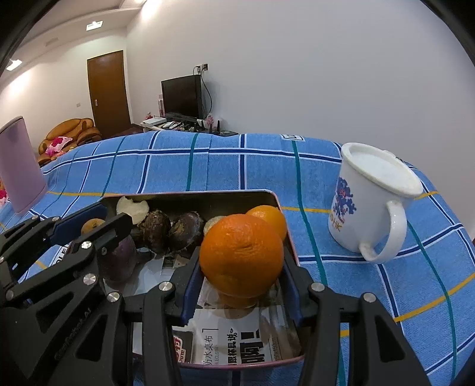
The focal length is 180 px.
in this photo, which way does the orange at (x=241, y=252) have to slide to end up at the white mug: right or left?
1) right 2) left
1
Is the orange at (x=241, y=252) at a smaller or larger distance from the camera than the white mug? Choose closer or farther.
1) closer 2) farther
1
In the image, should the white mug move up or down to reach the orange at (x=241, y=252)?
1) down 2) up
1
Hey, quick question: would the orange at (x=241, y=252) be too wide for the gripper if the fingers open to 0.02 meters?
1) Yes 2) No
1
